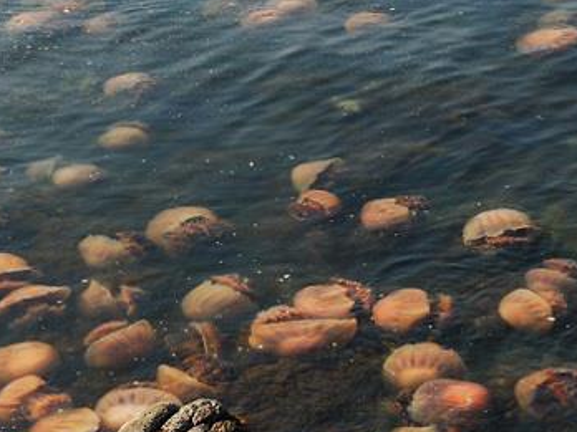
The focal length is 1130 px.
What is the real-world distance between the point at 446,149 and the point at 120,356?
21.7 feet

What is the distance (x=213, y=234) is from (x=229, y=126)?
344 cm

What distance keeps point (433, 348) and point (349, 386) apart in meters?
1.18

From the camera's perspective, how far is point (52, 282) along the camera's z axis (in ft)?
54.7

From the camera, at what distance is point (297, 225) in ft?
56.0

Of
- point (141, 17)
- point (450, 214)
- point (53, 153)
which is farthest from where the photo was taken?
point (141, 17)

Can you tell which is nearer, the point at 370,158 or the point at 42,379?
the point at 42,379

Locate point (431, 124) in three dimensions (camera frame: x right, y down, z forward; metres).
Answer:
(2.45, -1.56, 19.19)

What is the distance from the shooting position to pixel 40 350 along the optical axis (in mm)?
15238

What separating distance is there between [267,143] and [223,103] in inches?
69.9

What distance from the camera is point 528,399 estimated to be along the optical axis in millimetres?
13079

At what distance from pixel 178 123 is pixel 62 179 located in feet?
7.92

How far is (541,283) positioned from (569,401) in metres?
2.29

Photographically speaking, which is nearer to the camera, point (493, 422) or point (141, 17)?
point (493, 422)

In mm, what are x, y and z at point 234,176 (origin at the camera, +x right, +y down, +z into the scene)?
(-866, -649, 18602)

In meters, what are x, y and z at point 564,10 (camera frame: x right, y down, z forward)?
(5.49, -4.10, 22.05)

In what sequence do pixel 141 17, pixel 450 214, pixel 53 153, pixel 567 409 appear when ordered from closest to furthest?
pixel 567 409 → pixel 450 214 → pixel 53 153 → pixel 141 17

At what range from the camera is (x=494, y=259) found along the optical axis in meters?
15.6

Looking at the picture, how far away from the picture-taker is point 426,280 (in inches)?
609

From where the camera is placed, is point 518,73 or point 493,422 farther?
point 518,73

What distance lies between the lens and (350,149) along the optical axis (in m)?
18.8

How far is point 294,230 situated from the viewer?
17.0m

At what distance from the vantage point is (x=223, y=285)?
15.9 m
